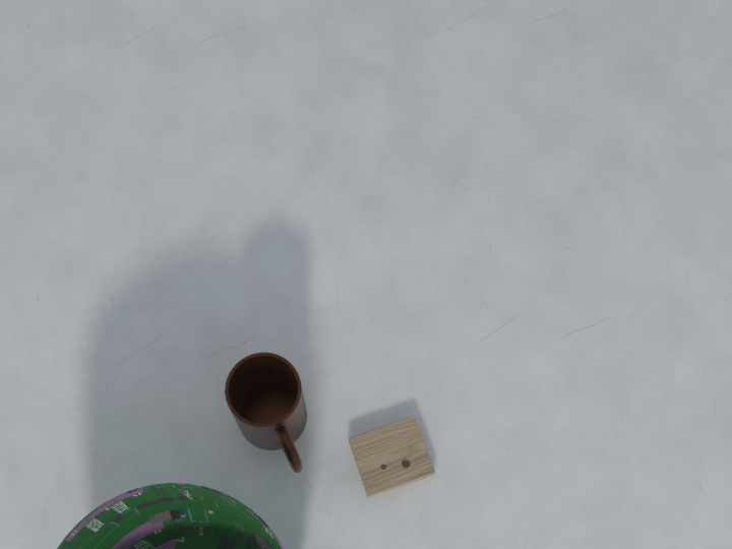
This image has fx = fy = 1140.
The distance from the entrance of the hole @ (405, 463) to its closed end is 0.8cm.
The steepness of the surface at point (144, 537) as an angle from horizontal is 79 deg.
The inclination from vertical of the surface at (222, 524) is 11 deg.
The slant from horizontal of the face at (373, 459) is 0 deg.
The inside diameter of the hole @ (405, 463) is 0.9cm.
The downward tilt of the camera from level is 71 deg.
